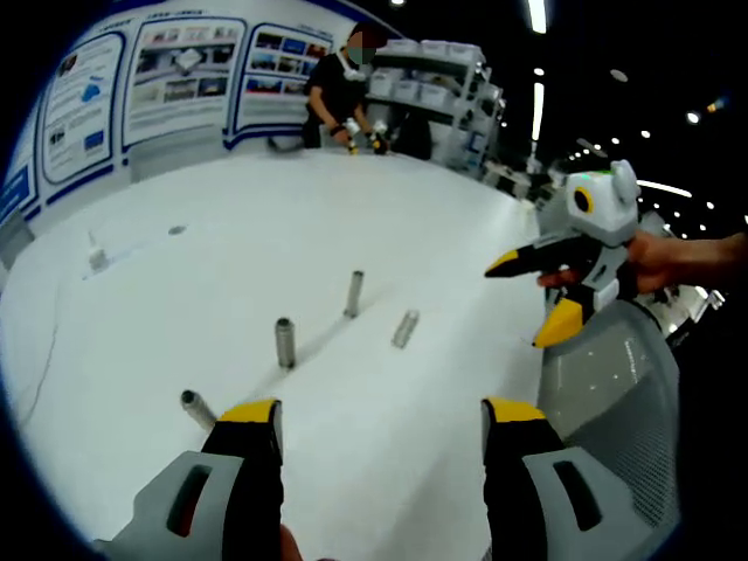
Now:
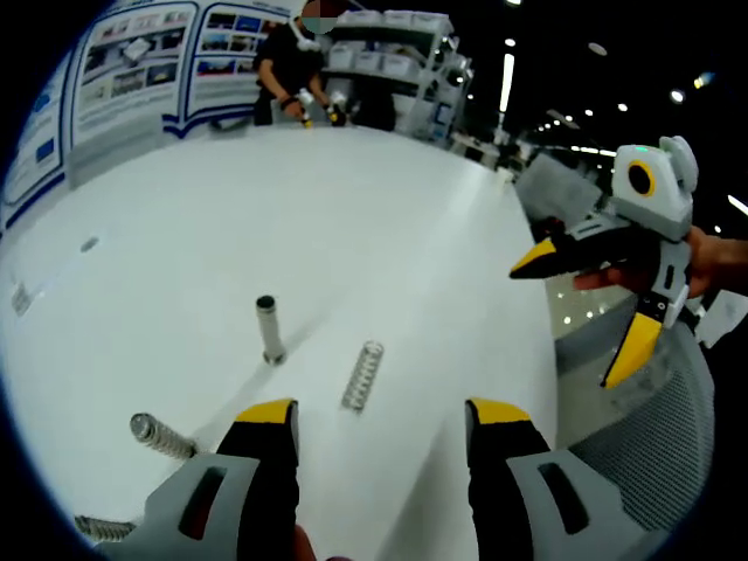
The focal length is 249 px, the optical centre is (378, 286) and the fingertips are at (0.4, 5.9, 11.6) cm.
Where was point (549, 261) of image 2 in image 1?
[514, 264]
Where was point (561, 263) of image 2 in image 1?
[524, 266]
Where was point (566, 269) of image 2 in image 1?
[528, 270]
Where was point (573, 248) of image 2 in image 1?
[533, 254]
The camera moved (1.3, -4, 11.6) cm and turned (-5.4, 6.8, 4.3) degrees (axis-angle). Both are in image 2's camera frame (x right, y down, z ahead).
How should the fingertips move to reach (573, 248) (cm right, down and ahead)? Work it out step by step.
Match in image 1: (533, 254)
Lens distortion: too large to triangulate
Estimated depth ≈ 15.4 cm
Right of the camera ≈ 15.8 cm
Down from the camera ≈ -3.1 cm
From the fingertips = (right, down, depth) − fingertips = (15.8, -3.1, 15.4) − (0.4, 5.9, 11.6) = (15.4, -9.0, 3.8) cm
Between the fingers? no
